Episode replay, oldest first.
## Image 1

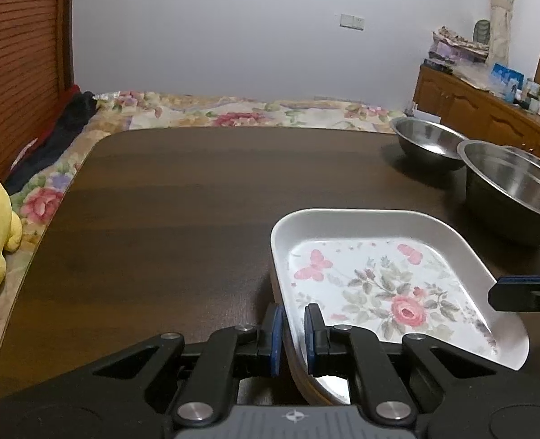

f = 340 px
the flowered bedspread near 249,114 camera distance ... 126.1 cm.
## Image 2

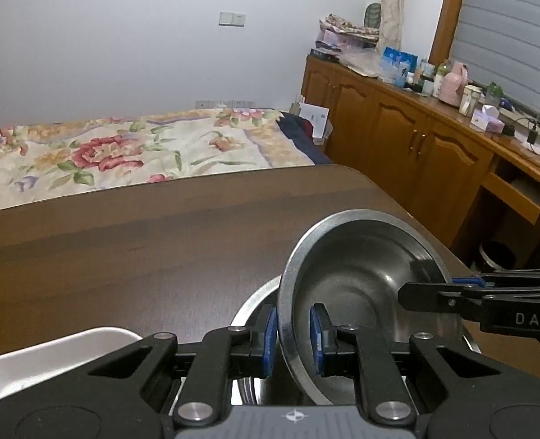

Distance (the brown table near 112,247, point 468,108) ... 154.2 cm.
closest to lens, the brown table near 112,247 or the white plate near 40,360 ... The white plate.
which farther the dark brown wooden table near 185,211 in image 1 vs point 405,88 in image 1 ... Point 405,88 in image 1.
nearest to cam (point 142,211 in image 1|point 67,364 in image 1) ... Point 67,364 in image 1.
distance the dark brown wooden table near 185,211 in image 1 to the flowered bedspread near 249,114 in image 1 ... 106.5 cm.
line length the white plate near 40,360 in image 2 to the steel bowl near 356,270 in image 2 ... 21.8 cm.
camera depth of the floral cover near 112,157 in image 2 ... 100.4 cm.
